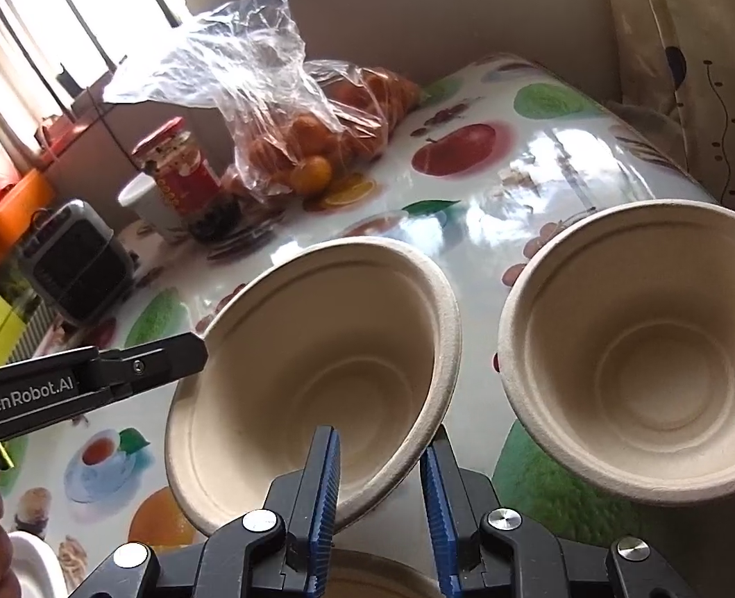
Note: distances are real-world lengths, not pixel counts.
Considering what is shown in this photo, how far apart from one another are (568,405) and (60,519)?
1.228ft

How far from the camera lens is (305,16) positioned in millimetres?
503

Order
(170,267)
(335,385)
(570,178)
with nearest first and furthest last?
(335,385)
(570,178)
(170,267)

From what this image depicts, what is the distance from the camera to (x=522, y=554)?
0.207 feet

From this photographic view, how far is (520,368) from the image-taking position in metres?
0.138

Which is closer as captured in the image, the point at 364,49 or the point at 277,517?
the point at 277,517

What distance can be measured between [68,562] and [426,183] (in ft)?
1.381

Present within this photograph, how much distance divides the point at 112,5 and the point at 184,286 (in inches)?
21.12

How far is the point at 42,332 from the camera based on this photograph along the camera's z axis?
22.09 inches

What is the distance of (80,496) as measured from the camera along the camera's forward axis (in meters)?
0.259

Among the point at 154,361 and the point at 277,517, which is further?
the point at 154,361

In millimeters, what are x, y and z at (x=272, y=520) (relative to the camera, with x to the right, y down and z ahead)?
(-19, 44, 75)

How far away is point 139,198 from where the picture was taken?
0.440 m

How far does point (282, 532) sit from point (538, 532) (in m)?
0.050

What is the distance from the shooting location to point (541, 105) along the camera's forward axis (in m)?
0.345

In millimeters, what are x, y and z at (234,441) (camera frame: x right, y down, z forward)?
(-58, 61, 171)

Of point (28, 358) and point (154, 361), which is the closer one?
point (154, 361)

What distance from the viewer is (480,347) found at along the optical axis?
213 millimetres

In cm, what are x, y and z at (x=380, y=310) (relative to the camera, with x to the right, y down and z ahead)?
(0.6, 0.5, 18.7)

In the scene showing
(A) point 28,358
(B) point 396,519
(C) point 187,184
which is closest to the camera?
(B) point 396,519

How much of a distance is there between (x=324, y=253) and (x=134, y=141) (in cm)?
64.7

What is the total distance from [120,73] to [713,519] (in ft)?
2.106

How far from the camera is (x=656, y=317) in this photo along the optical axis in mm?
164
